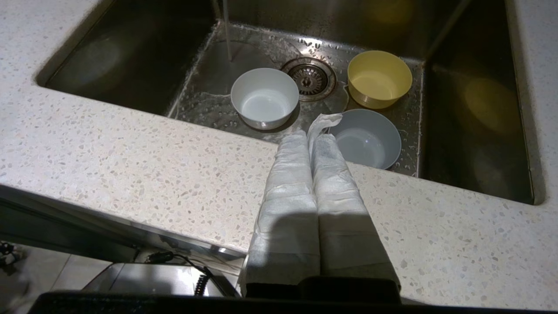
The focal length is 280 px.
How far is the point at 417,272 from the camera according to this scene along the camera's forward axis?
0.204m

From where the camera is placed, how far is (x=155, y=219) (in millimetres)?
220

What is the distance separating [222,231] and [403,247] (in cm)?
13.9

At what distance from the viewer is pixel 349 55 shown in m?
0.579

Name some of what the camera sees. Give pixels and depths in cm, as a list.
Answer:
- yellow bowl [379,78]: 52.9 cm
- counter [131,153]: 24.6 cm
- grey bowl [366,139]: 46.5 cm
- drain strainer [309,77]: 55.1 cm
- white bowl [264,97]: 51.5 cm

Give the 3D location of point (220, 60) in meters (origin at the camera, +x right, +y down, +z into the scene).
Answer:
(-0.123, -0.201, 0.574)

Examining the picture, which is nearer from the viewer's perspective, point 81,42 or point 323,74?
point 81,42

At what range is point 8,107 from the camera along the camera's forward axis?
0.264m

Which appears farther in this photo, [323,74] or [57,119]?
[323,74]

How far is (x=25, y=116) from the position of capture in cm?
26.1

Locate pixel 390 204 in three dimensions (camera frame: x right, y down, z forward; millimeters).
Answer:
(91, 38, 230)

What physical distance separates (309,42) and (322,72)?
0.284 feet

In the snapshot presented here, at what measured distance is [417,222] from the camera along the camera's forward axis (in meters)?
0.222

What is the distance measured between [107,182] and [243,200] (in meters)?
0.116

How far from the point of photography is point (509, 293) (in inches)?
7.76

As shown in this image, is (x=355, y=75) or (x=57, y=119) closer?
(x=57, y=119)

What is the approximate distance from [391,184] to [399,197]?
13 millimetres

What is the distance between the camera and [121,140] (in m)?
0.252
